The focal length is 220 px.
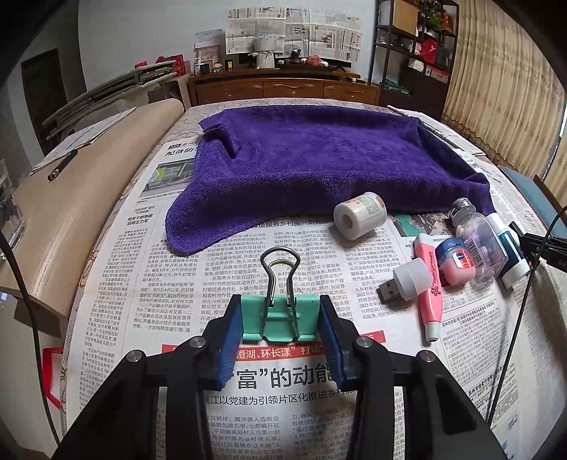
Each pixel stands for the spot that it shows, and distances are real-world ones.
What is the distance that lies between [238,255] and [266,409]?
0.335ft

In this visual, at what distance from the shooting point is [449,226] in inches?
6.88

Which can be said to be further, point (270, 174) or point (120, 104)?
point (120, 104)

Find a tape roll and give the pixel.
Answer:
(359, 214)

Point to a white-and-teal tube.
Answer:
[512,253]

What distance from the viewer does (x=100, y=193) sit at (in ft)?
0.570

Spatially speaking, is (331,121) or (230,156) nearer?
(230,156)

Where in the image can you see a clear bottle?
[478,237]

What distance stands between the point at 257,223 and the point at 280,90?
6.625ft

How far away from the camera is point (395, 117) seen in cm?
29.7

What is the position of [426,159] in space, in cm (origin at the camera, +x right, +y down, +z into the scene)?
(22.6, -13.5, 26.1)

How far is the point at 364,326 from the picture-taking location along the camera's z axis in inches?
4.69

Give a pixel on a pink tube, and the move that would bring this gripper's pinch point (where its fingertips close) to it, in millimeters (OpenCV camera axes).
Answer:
(429, 283), offset (97, -11, -15)

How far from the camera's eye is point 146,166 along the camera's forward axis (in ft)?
0.811

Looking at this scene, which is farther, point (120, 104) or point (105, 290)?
point (120, 104)

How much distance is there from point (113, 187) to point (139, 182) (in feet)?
0.119

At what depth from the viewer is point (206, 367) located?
64 millimetres

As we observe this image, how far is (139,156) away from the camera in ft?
0.812

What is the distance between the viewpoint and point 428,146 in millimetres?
270

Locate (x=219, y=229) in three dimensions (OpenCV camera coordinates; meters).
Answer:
(-0.046, -0.013, 0.161)

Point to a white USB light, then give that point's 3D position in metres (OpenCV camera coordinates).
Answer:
(405,281), at (0.077, 0.022, 0.117)

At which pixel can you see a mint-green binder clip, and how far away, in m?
(280, 320), 0.111 m

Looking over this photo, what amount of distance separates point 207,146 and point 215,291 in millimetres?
141
